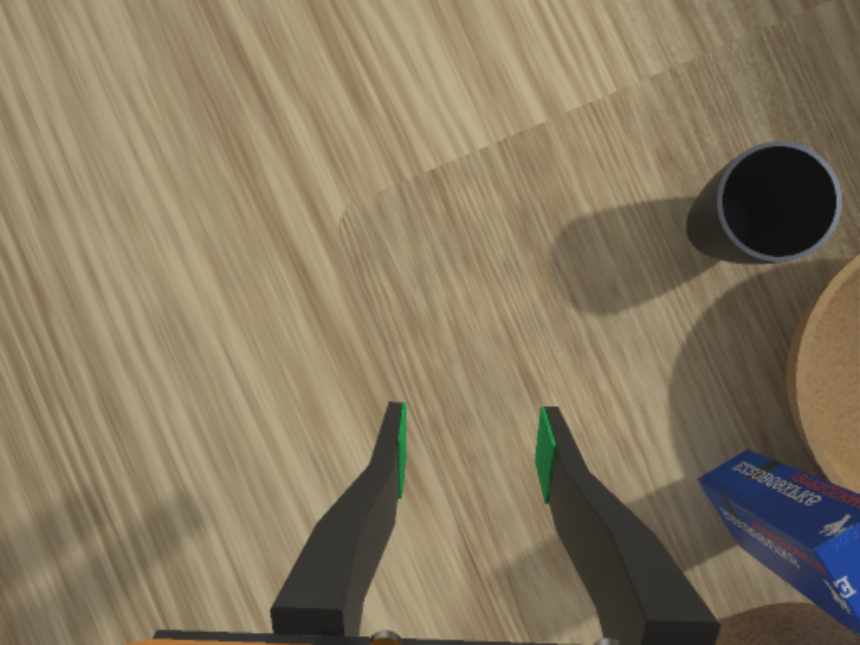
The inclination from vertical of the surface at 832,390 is 90 deg.
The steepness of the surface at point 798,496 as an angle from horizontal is 90 deg.
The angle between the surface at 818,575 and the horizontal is 89 deg.
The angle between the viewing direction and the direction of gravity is 3 deg.
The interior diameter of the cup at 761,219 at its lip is 0.044 meters.
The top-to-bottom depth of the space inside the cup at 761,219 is 0.049 meters.
